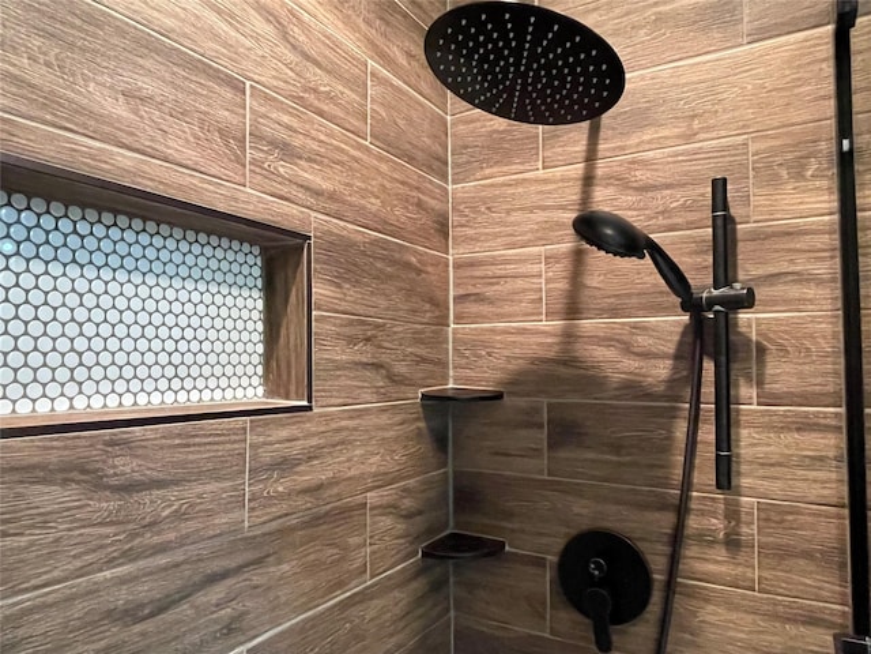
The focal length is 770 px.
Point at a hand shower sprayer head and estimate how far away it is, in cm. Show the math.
Pixel: (630, 245)
Opposite edges: (579, 214), (692, 289)
Size in the image = √((692 − 579)² + (289 − 214)²) = 136 px
Actual size ≈ 22.1 cm
Distance from the camera = focal length × actual size ÷ size in the image = 770 × 22.1 ÷ 136 = 125.1 cm
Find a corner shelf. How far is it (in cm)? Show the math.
Pixel: (462, 547)
Opposite edges: (421, 548), (504, 545)
Size in the image = √((504 − 421)² + (548 − 545)²) = 83 px
Actual size ≈ 17.2 cm
Distance from the camera = focal length × actual size ÷ size in the image = 770 × 17.2 ÷ 83 = 159.6 cm
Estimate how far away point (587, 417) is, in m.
1.541
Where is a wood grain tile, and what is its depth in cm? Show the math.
Pixel: (589, 360)
Opposite edges: (453, 357), (750, 365)
Size in the image = √((750 − 453)² + (365 − 357)²) = 297 px
Actual size ≈ 59.8 cm
Distance from the camera = focal length × actual size ÷ size in the image = 770 × 59.8 ÷ 297 = 155.0 cm
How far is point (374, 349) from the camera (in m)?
1.449
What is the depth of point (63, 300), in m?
1.038
